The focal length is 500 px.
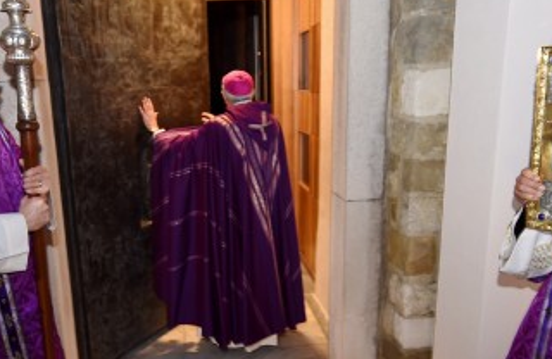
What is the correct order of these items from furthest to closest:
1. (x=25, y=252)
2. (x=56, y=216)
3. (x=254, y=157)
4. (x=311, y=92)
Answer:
(x=311, y=92) → (x=254, y=157) → (x=56, y=216) → (x=25, y=252)

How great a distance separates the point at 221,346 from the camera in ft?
11.1

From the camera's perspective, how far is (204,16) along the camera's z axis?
3.91 m

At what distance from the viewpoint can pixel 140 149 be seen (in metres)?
3.42

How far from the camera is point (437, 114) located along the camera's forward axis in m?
2.52

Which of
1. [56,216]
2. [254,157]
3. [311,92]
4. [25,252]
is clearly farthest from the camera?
[311,92]

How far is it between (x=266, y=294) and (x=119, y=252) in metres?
1.03

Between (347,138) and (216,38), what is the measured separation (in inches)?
126

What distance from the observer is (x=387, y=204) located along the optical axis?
9.61 feet

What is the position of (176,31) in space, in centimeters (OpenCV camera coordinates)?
(-74, -106, 364)

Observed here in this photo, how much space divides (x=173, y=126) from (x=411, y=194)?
186 centimetres

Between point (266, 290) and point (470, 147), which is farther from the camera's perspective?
point (266, 290)

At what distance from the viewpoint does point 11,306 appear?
1.86 metres

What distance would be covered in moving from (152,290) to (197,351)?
55 cm

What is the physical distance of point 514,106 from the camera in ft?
5.94

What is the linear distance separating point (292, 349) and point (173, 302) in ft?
3.00

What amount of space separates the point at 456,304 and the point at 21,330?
1.77 metres

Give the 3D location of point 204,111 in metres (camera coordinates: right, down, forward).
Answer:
(-0.57, -0.51, 3.84)

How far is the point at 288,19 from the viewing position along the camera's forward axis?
16.9 ft

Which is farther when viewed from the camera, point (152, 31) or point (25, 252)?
point (152, 31)

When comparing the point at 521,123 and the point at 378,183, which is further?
the point at 378,183

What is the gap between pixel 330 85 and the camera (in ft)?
10.9

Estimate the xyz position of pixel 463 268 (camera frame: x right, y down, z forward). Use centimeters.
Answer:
(72, 36, 204)
